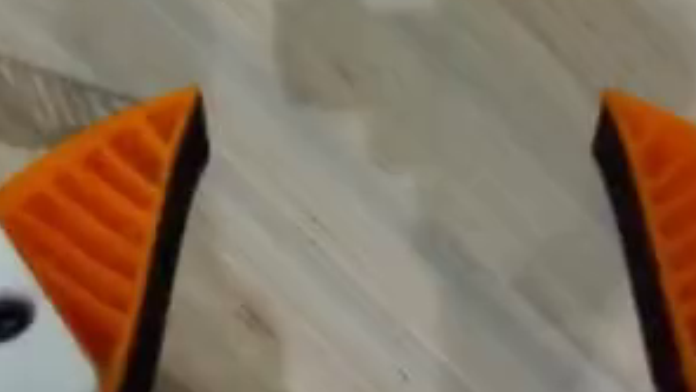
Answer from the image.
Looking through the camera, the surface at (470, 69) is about 39 cm away.
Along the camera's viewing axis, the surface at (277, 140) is 41 cm out.
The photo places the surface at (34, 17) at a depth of 40 cm.
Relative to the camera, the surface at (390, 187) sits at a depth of 42 cm.
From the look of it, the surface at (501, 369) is 45 cm from the camera.
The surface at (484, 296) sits 44 cm from the camera.
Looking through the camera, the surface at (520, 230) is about 42 cm away.
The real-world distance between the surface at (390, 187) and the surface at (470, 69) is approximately 7 cm.
